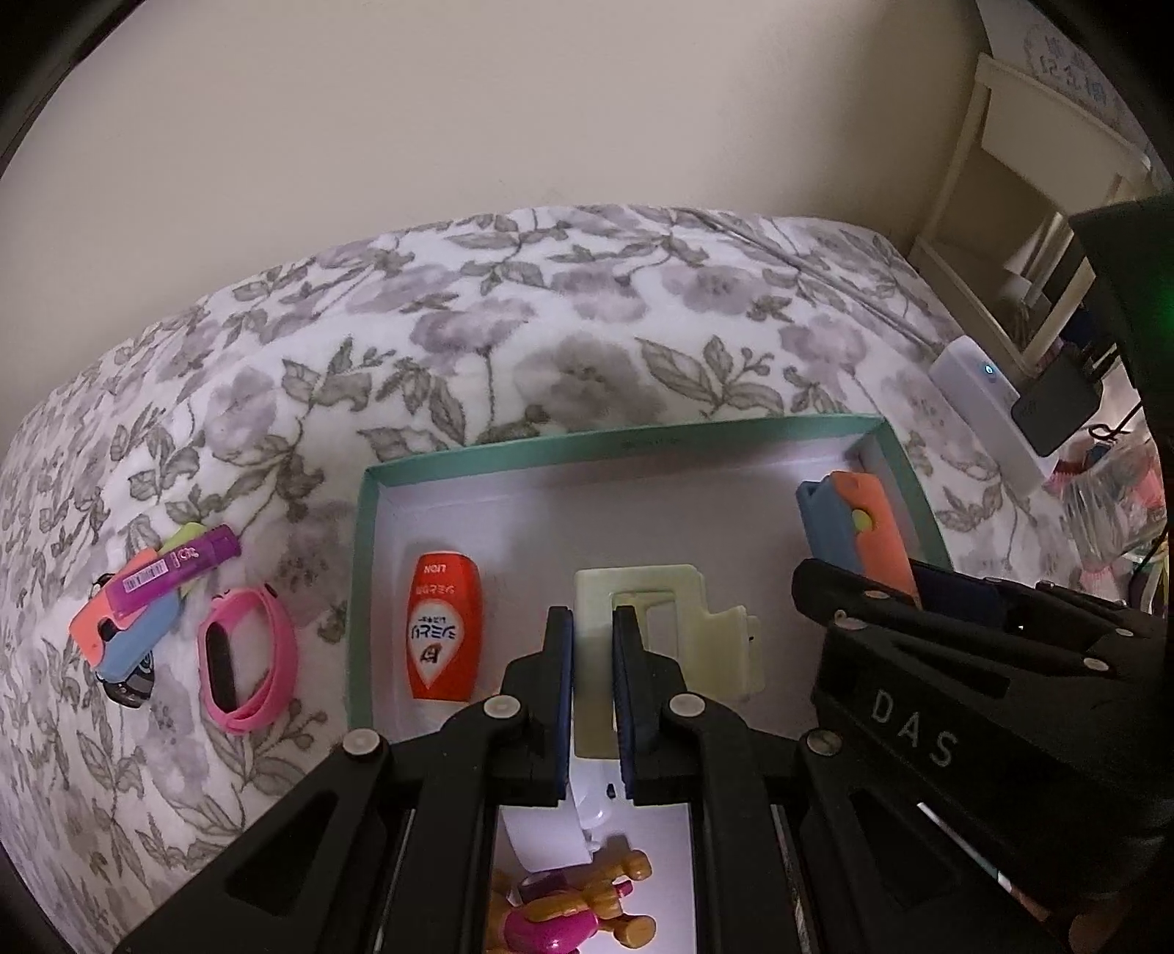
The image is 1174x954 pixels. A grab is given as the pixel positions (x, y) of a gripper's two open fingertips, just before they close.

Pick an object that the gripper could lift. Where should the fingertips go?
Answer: [[453, 746], [459, 528]]

